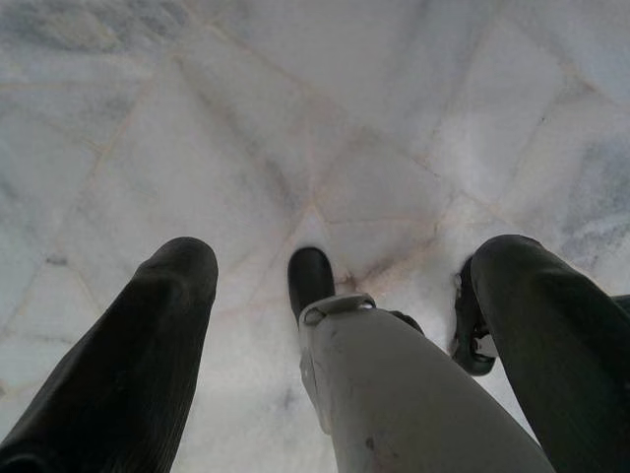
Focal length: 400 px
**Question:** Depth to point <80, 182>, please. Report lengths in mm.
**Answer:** approximately 575 mm

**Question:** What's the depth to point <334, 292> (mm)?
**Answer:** approximately 589 mm

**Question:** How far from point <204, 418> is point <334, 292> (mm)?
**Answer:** approximately 277 mm

